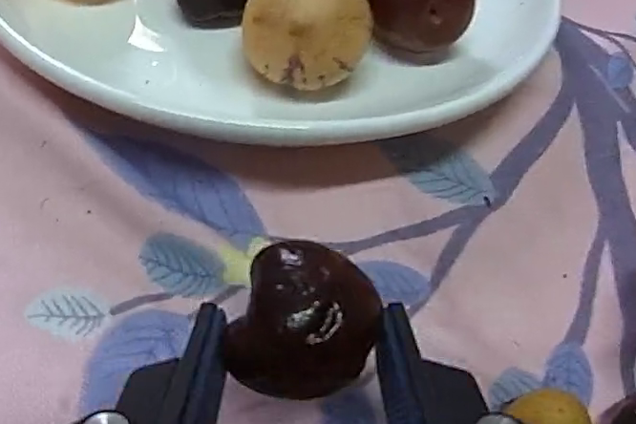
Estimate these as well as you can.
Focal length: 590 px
### In the wrist camera image, does the white plate seen at (71, 42) need to be moved right or left to be at the dark red plum?
Right

### In comparison to the dark red plum, how is the white plate seen at (71, 42) placed relative to the camera: closer or farther?
Farther

### Assess: is the dark red plum narrow enough for a finger spread of 0.63 inches?
No

